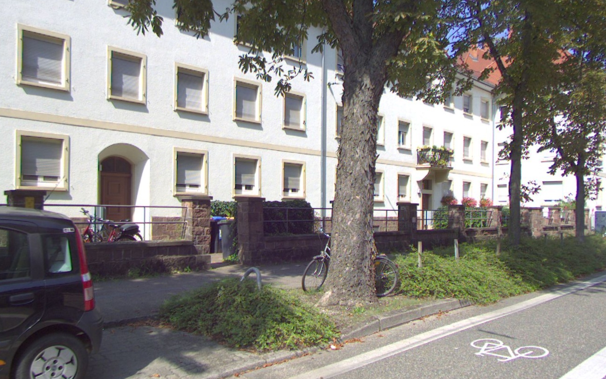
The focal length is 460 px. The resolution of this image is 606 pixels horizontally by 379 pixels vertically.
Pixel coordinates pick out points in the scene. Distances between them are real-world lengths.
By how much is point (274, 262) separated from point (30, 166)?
7.93 m

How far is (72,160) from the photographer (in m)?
13.7

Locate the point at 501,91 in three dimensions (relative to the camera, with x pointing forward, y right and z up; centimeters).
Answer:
(1455, 580, 278)

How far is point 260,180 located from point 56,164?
8271 mm

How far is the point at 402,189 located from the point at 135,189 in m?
16.5

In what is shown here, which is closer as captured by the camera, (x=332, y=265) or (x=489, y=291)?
(x=332, y=265)

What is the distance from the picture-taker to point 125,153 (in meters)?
15.4

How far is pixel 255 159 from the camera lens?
19.3 metres

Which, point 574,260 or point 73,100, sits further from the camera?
point 73,100

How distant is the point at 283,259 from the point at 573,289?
20.1 ft

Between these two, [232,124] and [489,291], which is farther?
[232,124]

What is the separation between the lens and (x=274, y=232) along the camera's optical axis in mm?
12437

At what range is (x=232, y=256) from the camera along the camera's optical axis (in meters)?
11.9

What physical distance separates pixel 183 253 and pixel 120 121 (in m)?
7.18

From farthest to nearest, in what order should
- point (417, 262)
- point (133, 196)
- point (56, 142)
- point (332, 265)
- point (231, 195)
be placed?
point (231, 195)
point (133, 196)
point (56, 142)
point (417, 262)
point (332, 265)

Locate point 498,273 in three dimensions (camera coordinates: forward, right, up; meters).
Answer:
(9.50, 3.79, -1.59)

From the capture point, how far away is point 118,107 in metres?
14.8

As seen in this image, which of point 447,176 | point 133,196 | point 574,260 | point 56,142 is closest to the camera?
point 574,260

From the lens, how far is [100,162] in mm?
15104

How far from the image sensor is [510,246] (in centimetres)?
1155

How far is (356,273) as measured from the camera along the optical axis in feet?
23.2

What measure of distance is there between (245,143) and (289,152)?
2.58m

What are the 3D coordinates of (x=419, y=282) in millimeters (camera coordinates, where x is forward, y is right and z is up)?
(7973, 1928, -1503)
